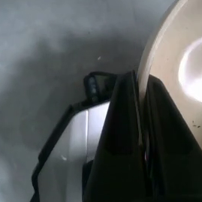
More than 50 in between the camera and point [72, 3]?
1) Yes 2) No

2) No

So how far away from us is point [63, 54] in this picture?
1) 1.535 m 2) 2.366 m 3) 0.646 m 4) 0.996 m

3) 0.646 m

